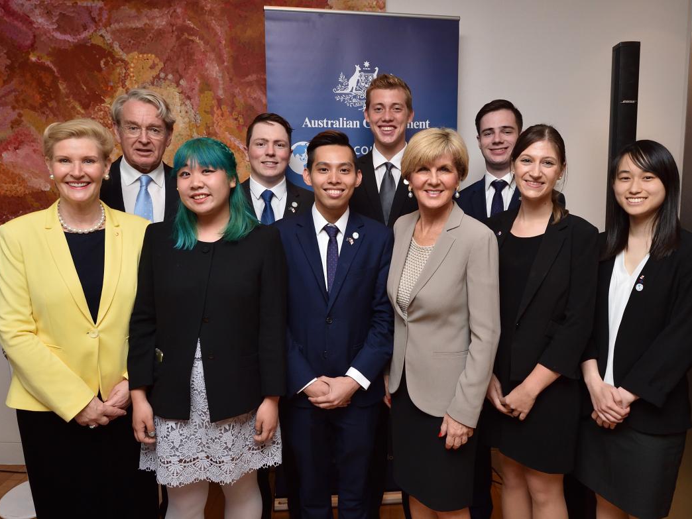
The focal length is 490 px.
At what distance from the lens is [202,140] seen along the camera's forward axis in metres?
1.85

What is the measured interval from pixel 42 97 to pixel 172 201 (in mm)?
1743

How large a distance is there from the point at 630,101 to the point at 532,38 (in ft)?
4.77

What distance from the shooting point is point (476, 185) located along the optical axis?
2.85 meters

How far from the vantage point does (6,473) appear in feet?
11.3

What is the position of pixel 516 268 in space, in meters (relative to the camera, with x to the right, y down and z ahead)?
(0.65, 0.03, 1.86)

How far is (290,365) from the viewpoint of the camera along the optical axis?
194 centimetres

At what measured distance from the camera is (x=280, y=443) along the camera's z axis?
1.98m

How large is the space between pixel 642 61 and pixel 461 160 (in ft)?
9.16

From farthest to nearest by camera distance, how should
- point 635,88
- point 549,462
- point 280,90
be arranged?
point 280,90, point 635,88, point 549,462

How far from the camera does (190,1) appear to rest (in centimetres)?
339

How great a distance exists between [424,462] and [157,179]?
188cm

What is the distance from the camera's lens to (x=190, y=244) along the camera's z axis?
1.84m

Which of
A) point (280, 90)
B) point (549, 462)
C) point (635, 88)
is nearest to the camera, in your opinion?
point (549, 462)

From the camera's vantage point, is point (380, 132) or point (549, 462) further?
point (380, 132)

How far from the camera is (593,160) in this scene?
371cm

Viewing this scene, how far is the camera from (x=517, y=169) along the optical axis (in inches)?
74.6

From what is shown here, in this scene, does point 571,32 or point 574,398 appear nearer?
point 574,398

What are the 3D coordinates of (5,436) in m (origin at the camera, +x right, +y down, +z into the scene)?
(-2.48, 1.29, 3.58)

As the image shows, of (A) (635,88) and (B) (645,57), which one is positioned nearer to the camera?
(A) (635,88)

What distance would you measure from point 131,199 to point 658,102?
3784 mm

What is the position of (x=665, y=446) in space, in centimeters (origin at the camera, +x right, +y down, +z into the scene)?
(115, 67, 173)

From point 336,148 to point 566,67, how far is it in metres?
2.54
